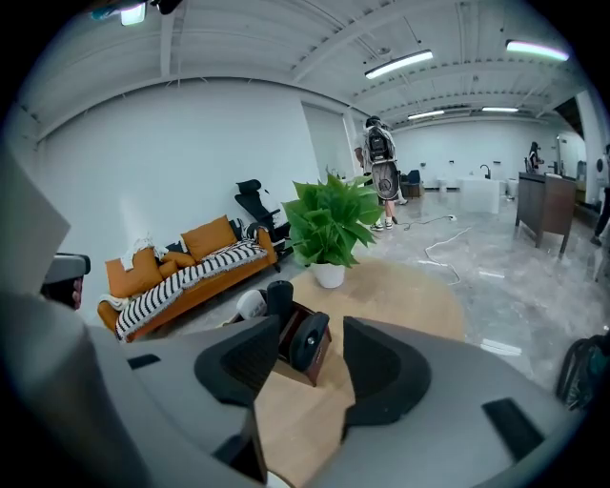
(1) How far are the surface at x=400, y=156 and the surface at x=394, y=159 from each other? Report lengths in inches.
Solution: ~154.4 inches.
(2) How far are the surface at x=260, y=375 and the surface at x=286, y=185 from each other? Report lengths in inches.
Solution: ~88.7 inches.
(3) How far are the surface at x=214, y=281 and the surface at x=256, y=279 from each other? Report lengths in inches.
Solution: ~19.5 inches.
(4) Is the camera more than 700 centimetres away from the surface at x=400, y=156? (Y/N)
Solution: N.
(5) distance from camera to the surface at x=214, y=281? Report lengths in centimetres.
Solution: ~103.9 centimetres.
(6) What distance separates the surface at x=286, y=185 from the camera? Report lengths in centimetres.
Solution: ~206.5 centimetres.
